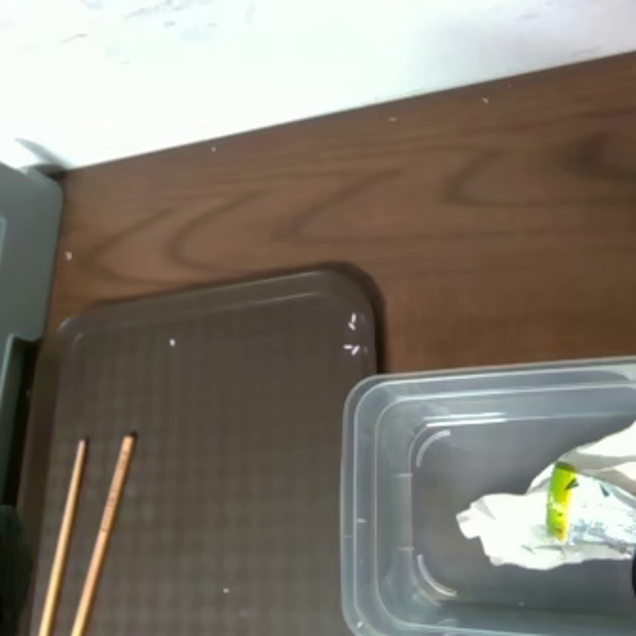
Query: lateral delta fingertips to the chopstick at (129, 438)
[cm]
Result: Left by 15.5 centimetres.
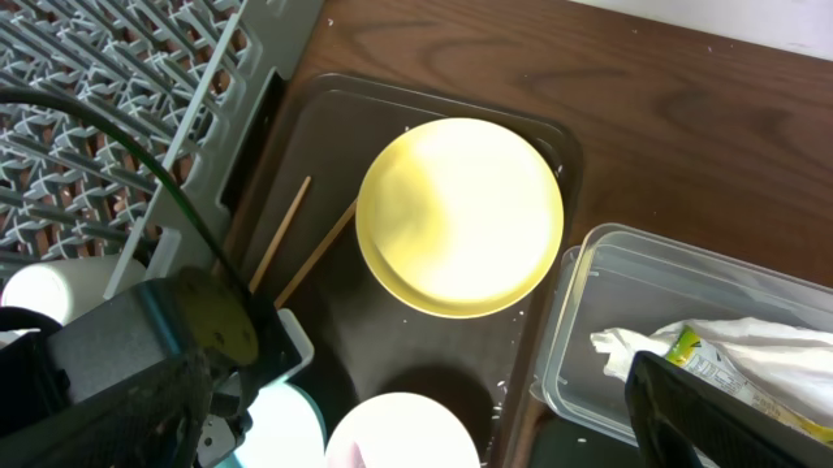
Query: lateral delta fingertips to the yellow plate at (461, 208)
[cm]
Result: Right by 4.4 centimetres.
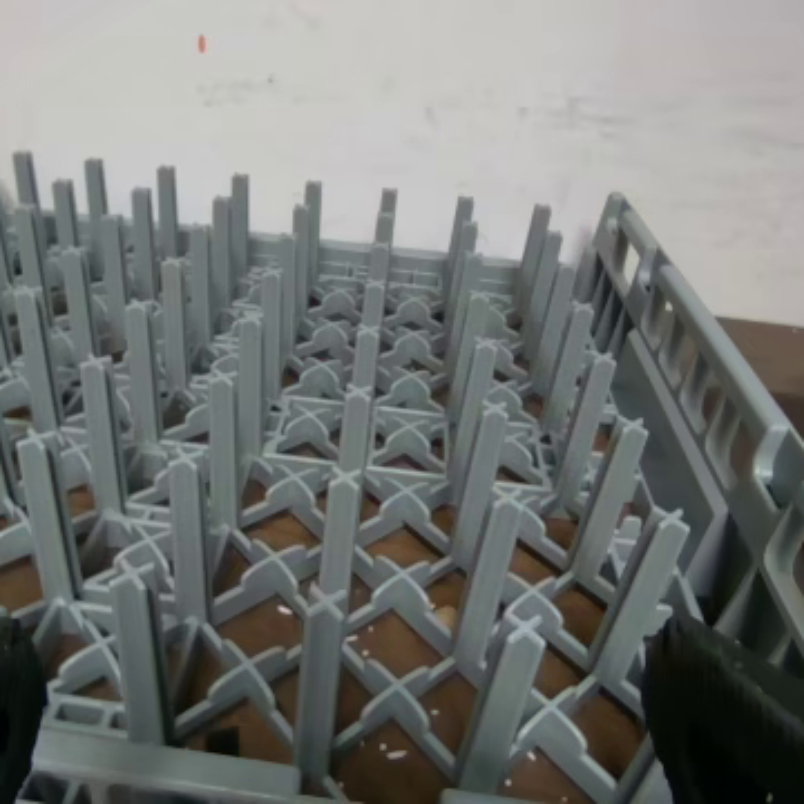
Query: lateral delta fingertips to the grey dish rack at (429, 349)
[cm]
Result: Right by 6.1 centimetres.
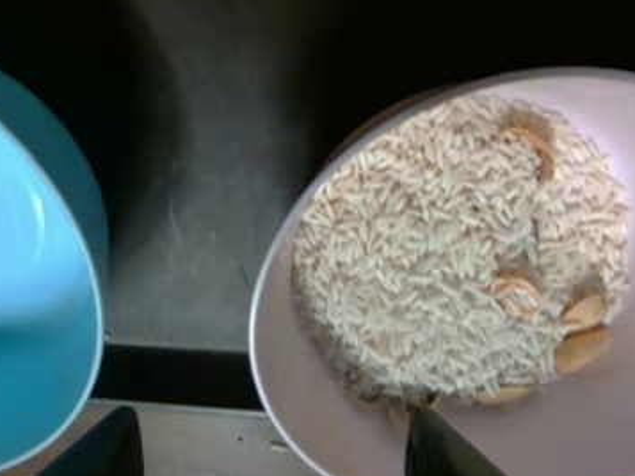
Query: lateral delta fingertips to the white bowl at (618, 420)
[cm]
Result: Right by 9.6 centimetres.
